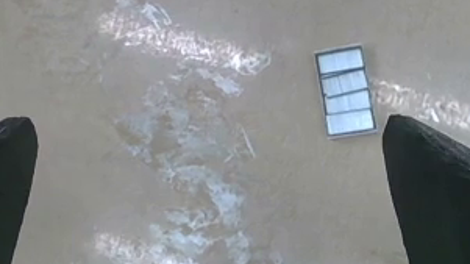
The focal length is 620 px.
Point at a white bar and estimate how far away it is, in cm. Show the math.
Pixel: (341, 61)
Edge pixels: (319, 64), (362, 57)
Span in pixels = √((362 - 319)² + (64 - 57)²) = 44 px
Actual span ≈ 2.6 cm
Distance from the camera = focal length · actual span / span in pixels = 620 · 2.6 / 44 = 36.6 cm
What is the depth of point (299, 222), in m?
0.375
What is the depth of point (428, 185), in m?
0.118
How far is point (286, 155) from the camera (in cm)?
38.4
